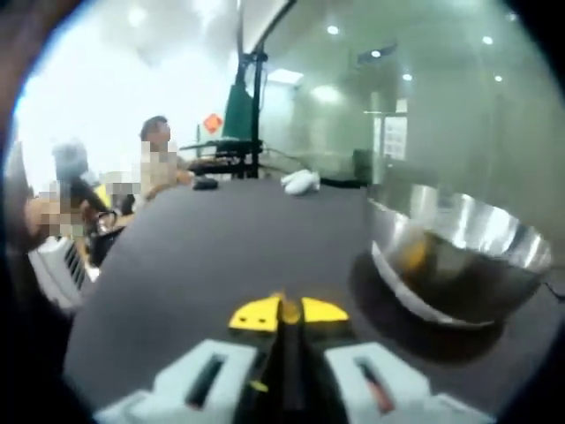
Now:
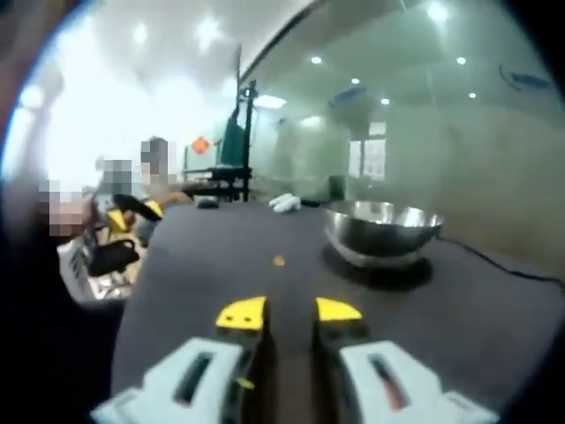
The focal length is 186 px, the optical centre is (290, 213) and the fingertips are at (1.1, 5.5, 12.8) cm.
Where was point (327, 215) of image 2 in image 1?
[375, 211]
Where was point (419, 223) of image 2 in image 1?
[506, 237]
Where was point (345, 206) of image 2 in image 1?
[398, 196]
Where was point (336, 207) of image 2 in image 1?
[387, 198]
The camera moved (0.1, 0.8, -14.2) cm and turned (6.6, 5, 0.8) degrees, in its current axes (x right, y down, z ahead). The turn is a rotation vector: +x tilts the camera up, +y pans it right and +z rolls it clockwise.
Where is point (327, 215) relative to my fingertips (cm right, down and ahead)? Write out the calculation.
In image 1: (375, 211)
Lens distortion: too large to triangulate
Depth by eye ≈ 25.6 cm
Right of the camera = (x − centre x) × depth ÷ focal length = (327 − 290) × 25.6 ÷ 186 = 5.1 cm
Down from the camera = (y − centre y) × depth ÷ focal length = (215 − 213) × 25.6 ÷ 186 = 0.3 cm
Offset = (right, down, depth) − fingertips = (5.1, 0.3, 25.6) − (1.1, 5.5, 12.8) = (4.0, -5.2, 12.8) cm
If I closed now, would that point be between the fingertips? no
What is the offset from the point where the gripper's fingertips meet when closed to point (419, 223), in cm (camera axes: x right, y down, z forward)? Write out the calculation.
In image 1: (506, 237)
Lens distortion: too large to triangulate
Depth by eye ≈ 26.6 cm
Right of the camera ≈ 22.4 cm
Down from the camera ≈ 1.6 cm
Offset = (right, down, depth) − fingertips = (22.4, 1.6, 26.6) − (1.1, 5.5, 12.8) = (21.3, -3.9, 13.8) cm
If I closed now, would that point be between the fingertips? no
